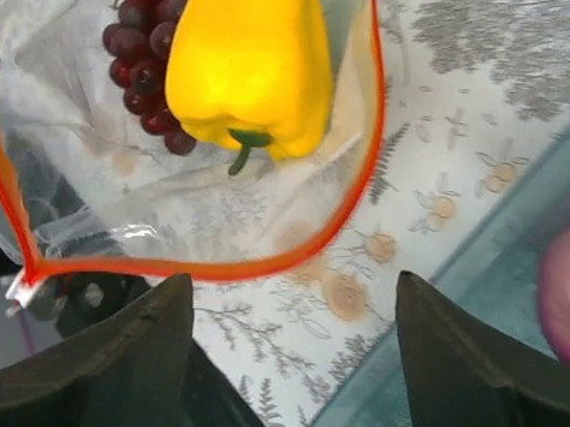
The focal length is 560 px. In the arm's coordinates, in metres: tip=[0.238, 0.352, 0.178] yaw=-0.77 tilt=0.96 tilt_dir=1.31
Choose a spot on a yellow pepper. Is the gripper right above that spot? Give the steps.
Yellow pepper: at (249, 74)
Going straight down, the gripper lands at: (483, 231)
Gap right in the image ≈ -0.070 m
Gap up in the image ≈ 0.073 m
Image right, in the arm's axes = (cos(yaw), sin(yaw)) = (cos(-0.77), sin(-0.77)) = (0.718, -0.696)
Image up, in the arm's axes = (-sin(yaw), cos(yaw)) = (0.696, 0.718)
Move = gap right × image right + gap up × image up = -0.070 × (0.718, -0.696) + 0.073 × (0.696, 0.718) = (0.001, 0.101) m
New position = tip + move = (0.238, 0.352) + (0.001, 0.101) = (0.239, 0.453) m
Length of the move = √(0.001² + 0.101²) = 0.101 m
Lined up (within 0.02 m)? 0.101 ≥ 0.02, so no
